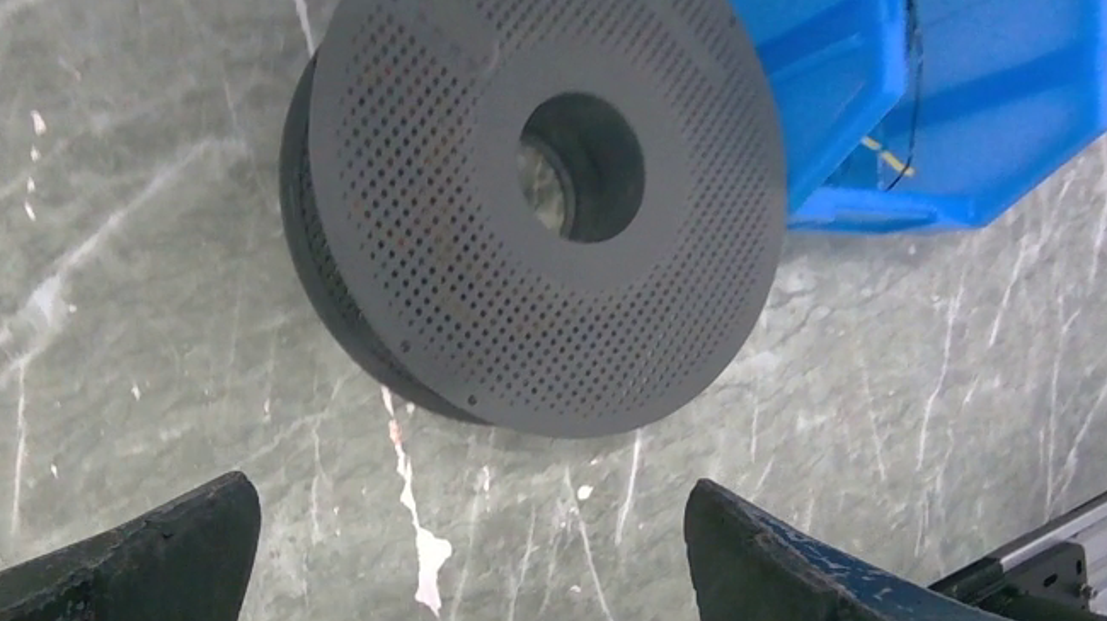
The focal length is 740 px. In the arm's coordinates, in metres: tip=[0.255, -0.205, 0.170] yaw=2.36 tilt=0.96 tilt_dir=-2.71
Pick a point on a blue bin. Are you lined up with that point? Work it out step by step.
Blue bin: at (1009, 104)
Where the gripper would land if lowered straight down: (304, 438)
Gap right in the image: about 0.327 m
Gap up in the image: about 0.164 m
Image right, in the arm's axes = (cos(yaw), sin(yaw)) = (cos(2.36), sin(2.36)) = (-0.710, 0.704)
Image up, in the arm's axes = (-sin(yaw), cos(yaw)) = (-0.704, -0.710)
Move = gap right * image right + gap up * image up = 0.327 * (-0.710, 0.704) + 0.164 * (-0.704, -0.710) = (-0.348, 0.114) m
Target = tip + move = (0.255, -0.205) + (-0.348, 0.114) = (-0.093, -0.091) m
Length of the move = sqrt((-0.348)^2 + 0.114^2) = 0.366 m
Lined up (within 0.02 m)? 0.366 >= 0.02, so no
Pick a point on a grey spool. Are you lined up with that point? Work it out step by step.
Grey spool: at (562, 330)
Where the gripper would land if lowered straight down: (304, 438)
Gap right in the image: about 0.079 m
Gap up in the image: about 0.041 m
Image right, in the arm's axes = (cos(yaw), sin(yaw)) = (cos(2.36), sin(2.36)) = (-0.710, 0.704)
Image up, in the arm's axes = (-sin(yaw), cos(yaw)) = (-0.704, -0.710)
Move = gap right * image right + gap up * image up = 0.079 * (-0.710, 0.704) + 0.041 * (-0.704, -0.710) = (-0.085, 0.027) m
Target = tip + move = (0.255, -0.205) + (-0.085, 0.027) = (0.170, -0.178) m
Length of the move = sqrt((-0.085)^2 + 0.027^2) = 0.089 m
Lined up (within 0.02 m)? 0.089 >= 0.02, so no
